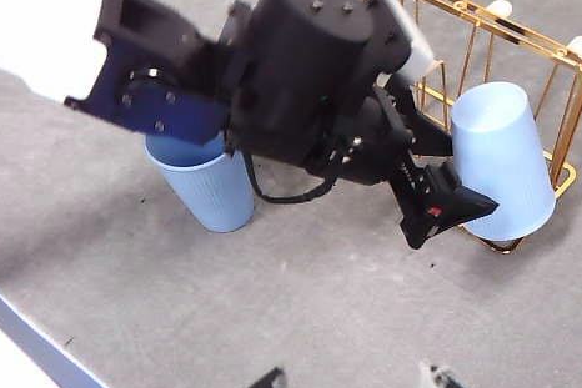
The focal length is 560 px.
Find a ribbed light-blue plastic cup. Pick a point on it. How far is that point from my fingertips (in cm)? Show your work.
Where the fingertips would meet: pixel (362, 381), depth ≈ 13.4 cm
Ribbed light-blue plastic cup: pixel (498, 161), depth ≈ 41.1 cm
Ahead = object depth - fingertip depth = 41.1 - 13.4 = 27.7 cm
Right of the fingertips ≈ 9.9 cm
Down from the fingertips ≈ -10.7 cm
Distance = sqrt(ahead^2 + right^2 + down^2) = sqrt(27.7^2 + 9.9^2 + (-10.7)^2) = 31.3 cm
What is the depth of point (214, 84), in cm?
30.6
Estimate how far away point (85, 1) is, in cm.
26.6
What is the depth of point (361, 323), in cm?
49.1
